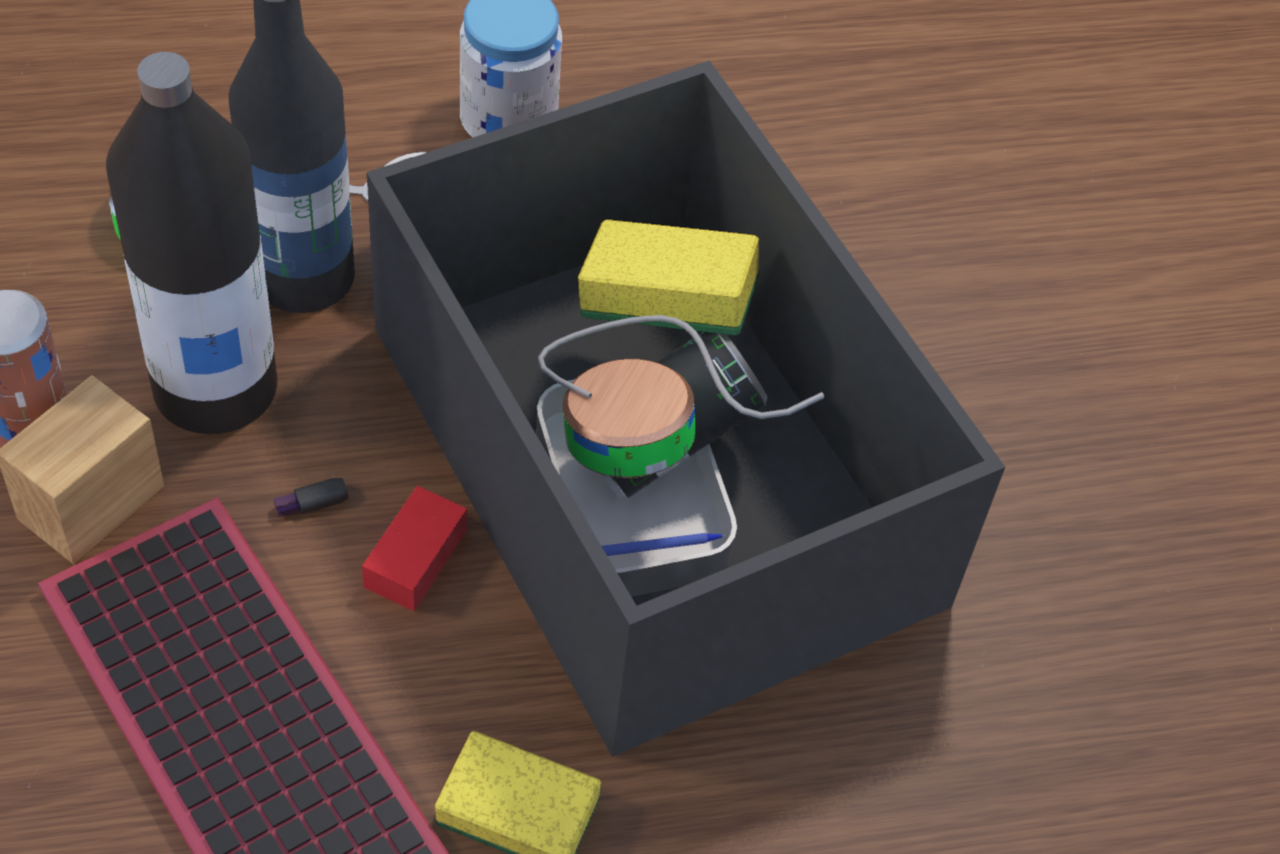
The scene depth at the jar at (508, 63) is 1.54 meters.
The distance from the camera to the bottle at (193, 254) is 1.29 meters.
The depth of the spot at (1028, 509) is 1.46 meters.
From the viewpoint of this photo, the can at (629, 418) is 1.32 meters away.
The spot at (154, 772) has a depth from the camera of 1.28 meters.
The distance of the bottle at (193, 254) from the jar at (508, 63) is about 0.35 meters.
